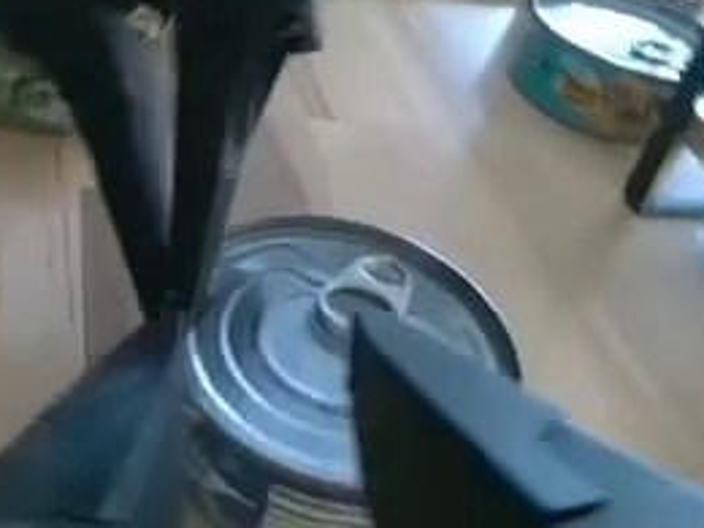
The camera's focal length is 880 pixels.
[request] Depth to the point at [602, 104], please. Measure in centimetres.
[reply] Maybe 37.5 cm.
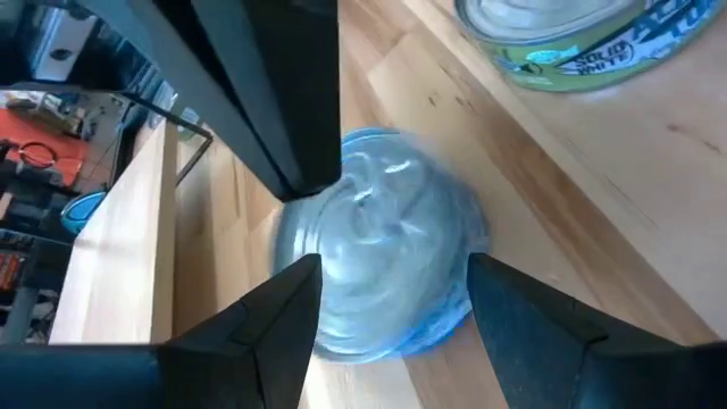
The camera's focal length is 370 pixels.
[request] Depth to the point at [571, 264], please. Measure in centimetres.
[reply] Maybe 11.6 cm.
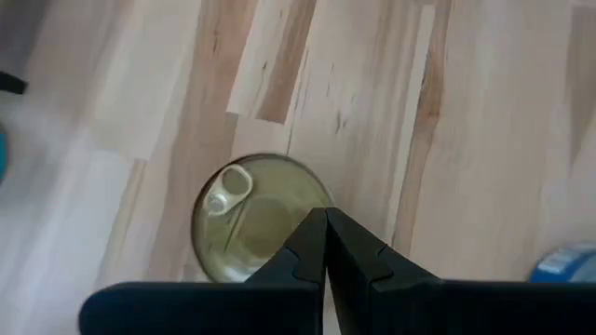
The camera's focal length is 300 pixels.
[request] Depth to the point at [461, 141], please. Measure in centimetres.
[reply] Maybe 20.6 cm.
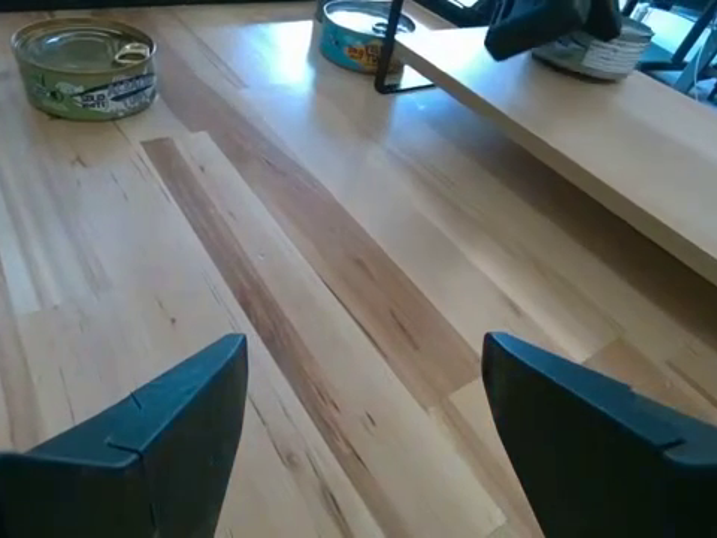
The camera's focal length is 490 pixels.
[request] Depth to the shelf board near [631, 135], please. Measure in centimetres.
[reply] Maybe 33.6 cm.
